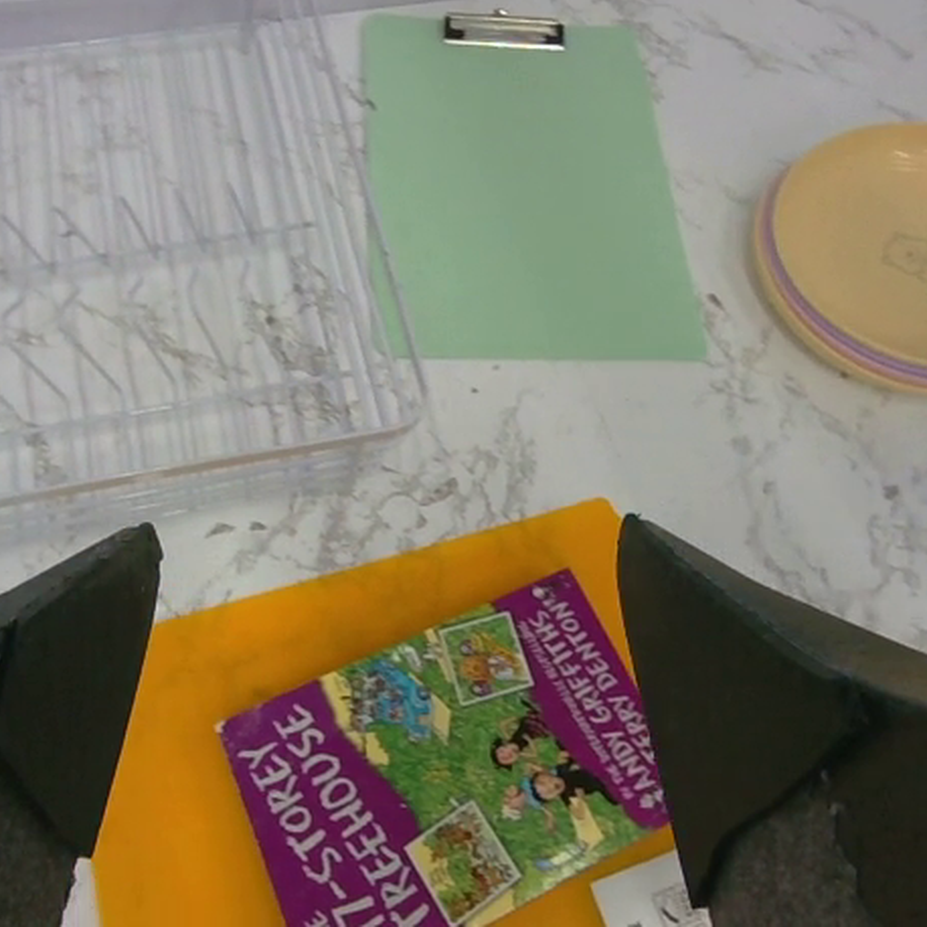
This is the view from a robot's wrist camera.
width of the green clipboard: 22cm
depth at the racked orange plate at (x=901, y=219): 56cm
